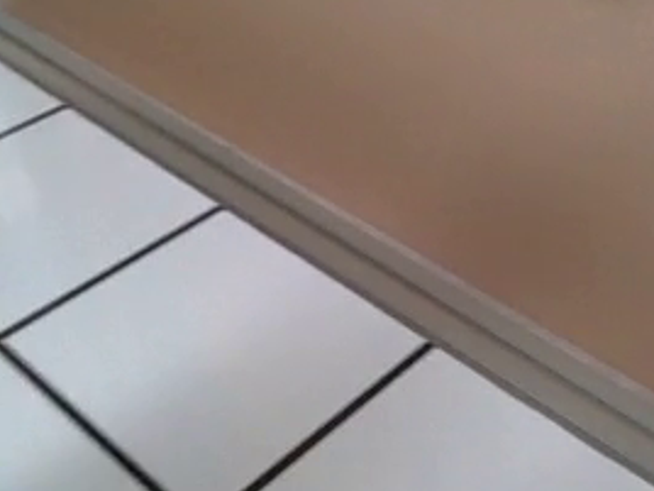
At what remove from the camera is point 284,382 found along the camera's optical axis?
0.29 metres

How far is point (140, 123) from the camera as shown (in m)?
0.46

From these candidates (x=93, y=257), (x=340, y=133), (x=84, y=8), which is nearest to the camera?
(x=93, y=257)

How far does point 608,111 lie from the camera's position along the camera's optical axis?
30.3 centimetres

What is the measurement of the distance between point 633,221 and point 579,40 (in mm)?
62

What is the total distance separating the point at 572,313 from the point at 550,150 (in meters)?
0.06

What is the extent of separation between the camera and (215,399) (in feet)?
0.93

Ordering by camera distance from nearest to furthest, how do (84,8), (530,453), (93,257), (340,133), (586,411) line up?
1. (530,453)
2. (586,411)
3. (93,257)
4. (340,133)
5. (84,8)

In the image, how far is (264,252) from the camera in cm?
33.6

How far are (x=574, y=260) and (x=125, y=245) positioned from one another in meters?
0.16

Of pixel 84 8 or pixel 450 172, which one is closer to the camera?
pixel 450 172

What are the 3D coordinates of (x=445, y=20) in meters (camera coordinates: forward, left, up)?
(0.335, -0.041, 0.078)

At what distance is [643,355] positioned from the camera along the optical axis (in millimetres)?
332

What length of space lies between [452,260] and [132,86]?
20.7 centimetres

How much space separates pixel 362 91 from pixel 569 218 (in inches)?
3.88

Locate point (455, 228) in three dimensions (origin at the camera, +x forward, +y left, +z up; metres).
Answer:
(0.371, -0.050, 0.006)

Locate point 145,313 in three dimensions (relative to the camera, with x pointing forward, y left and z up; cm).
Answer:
(31.3, 5.8, -2.2)

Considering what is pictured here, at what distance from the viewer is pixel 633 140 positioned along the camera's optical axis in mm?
301

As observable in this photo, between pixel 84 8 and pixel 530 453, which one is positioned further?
pixel 84 8

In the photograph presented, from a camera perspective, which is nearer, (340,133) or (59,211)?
(59,211)

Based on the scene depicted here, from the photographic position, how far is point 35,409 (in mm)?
283

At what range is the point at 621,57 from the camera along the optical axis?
0.957 ft

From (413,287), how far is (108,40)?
0.24 metres
